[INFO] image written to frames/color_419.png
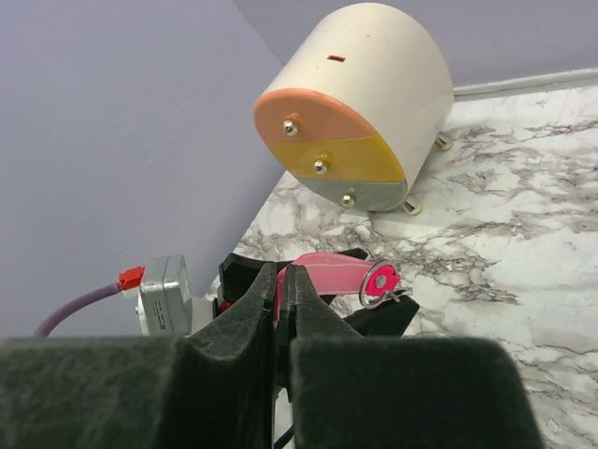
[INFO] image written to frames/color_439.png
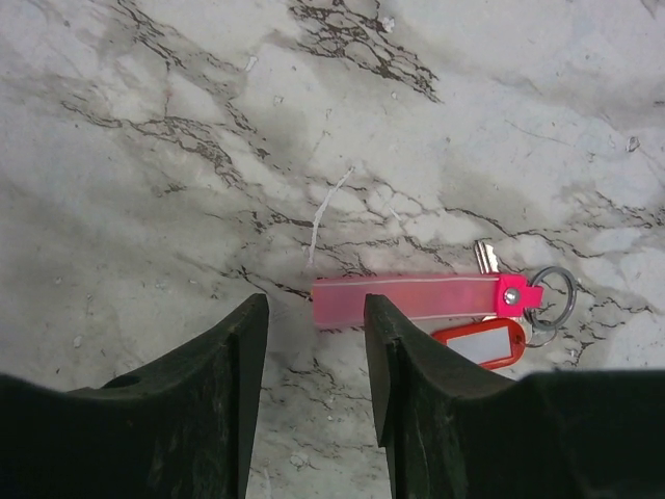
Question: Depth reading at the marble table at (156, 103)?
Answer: about 15.2 cm

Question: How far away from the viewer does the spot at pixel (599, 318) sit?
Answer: about 19.7 cm

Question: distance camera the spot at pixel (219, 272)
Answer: about 16.0 cm

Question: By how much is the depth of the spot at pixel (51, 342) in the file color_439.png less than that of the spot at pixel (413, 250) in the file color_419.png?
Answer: 36.0 cm

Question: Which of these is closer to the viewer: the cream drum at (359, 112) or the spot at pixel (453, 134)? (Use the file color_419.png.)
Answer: the cream drum at (359, 112)

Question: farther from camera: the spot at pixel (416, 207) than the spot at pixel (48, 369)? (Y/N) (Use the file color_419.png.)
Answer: Y

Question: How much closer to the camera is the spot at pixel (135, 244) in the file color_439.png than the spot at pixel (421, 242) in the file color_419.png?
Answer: 35.5 cm

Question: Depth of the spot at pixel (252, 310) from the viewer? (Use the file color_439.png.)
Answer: about 12.2 cm

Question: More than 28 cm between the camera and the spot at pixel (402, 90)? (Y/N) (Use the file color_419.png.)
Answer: Y

